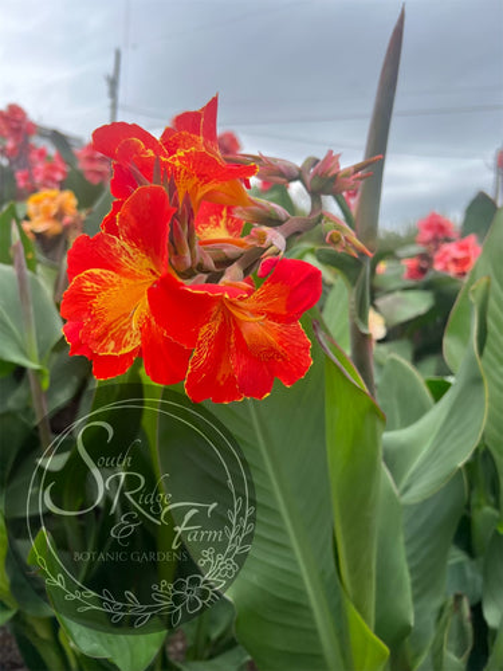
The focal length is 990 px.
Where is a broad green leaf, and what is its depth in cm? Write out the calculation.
Position in the image: (353, 477)
Edge pixels: (334, 345), (369, 624)
Size in the image = sqrt((369 - 334)**2 + (624 - 345)**2) = 281 px
True size ~ 20.1 cm
Distance = focal length * true size / size in the image = 990 * 20.1 / 281 = 70.8 cm
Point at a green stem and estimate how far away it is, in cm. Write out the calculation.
Position in the image: (31, 337)
Edge pixels: (15, 224), (44, 450)
Size in the image = sqrt((44 - 15)**2 + (450 - 224)**2) = 228 px
True size ~ 20.3 cm
Distance = focal length * true size / size in the image = 990 * 20.3 / 228 = 88.1 cm
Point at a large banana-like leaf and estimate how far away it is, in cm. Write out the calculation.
Position in the image: (443, 423)
Edge pixels: (408, 501), (486, 283)
Size in the image = sqrt((486 - 408)**2 + (501 - 283)**2) = 232 px
True size ~ 18.8 cm
Distance = focal length * true size / size in the image = 990 * 18.8 / 232 = 80.2 cm
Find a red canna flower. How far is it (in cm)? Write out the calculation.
Position in the image: (122, 293)
Edge pixels: (117, 375), (138, 188)
Size in the image = sqrt((138 - 117)**2 + (375 - 188)**2) = 188 px
True size ~ 10.6 cm
Distance = focal length * true size / size in the image = 990 * 10.6 / 188 = 55.8 cm
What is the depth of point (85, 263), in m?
0.563
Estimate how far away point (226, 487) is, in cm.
72.5
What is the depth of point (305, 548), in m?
0.796
